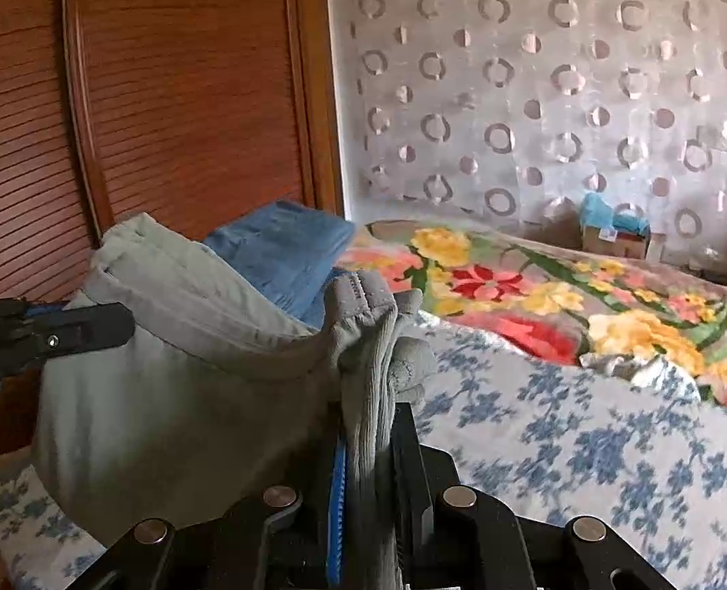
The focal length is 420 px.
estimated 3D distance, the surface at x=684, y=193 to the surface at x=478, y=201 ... 0.985 metres.
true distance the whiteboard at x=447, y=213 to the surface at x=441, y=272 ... No whiteboard in this image.
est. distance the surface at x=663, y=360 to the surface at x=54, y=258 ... 1.208 metres.
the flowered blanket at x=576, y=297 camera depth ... 0.998 metres.
